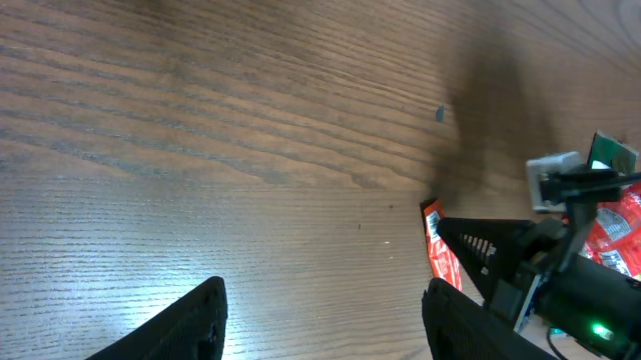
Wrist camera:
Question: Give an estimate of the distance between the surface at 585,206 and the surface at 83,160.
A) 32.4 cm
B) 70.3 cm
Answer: A

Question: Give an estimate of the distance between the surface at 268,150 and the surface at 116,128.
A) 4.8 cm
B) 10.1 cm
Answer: B

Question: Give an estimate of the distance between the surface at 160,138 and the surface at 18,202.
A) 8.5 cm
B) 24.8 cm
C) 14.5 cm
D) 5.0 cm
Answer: A

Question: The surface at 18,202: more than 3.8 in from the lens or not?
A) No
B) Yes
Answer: B

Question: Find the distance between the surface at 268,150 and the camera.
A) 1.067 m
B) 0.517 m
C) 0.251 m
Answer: C

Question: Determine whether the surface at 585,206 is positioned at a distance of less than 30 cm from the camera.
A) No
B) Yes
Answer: B

